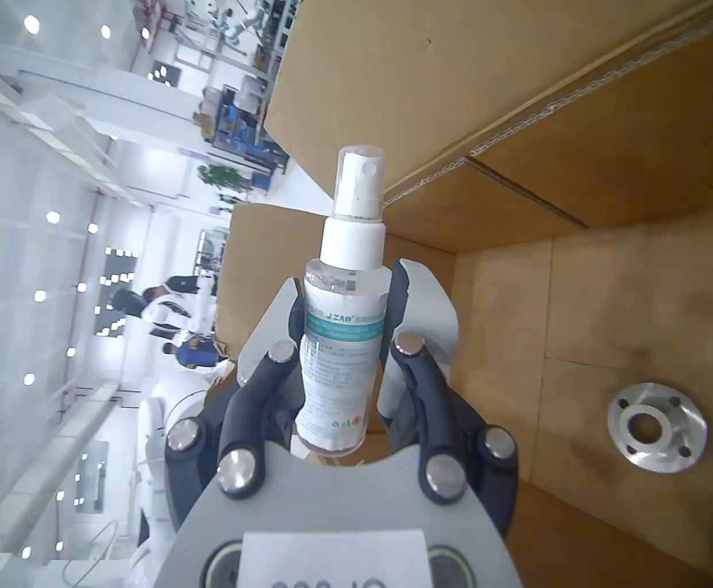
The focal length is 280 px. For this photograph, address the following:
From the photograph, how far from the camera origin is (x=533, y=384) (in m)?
0.25

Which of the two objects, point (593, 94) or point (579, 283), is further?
point (579, 283)

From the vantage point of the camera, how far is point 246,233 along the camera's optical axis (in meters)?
0.27

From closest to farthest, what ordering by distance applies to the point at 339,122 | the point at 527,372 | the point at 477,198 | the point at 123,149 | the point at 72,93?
the point at 339,122 → the point at 477,198 → the point at 527,372 → the point at 72,93 → the point at 123,149

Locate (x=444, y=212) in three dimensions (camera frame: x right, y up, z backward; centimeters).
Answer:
(7.4, 6.9, -23.5)

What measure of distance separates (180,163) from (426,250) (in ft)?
24.62

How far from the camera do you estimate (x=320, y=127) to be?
7.17 inches

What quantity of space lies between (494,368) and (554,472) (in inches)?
3.81

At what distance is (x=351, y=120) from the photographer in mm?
163

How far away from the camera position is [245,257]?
0.27 metres

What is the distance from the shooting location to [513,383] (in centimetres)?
26.4

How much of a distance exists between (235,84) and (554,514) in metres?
6.73

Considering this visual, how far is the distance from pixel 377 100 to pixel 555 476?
1.003 ft

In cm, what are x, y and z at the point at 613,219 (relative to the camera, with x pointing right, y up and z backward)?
(19.0, 5.5, -19.6)

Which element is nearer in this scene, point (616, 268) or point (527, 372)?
point (616, 268)

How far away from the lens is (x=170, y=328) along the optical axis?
1839mm

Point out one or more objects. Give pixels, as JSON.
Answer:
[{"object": "metal ring", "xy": [656, 426]}, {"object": "spray bottle", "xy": [342, 360]}]

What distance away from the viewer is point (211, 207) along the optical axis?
6.32 m
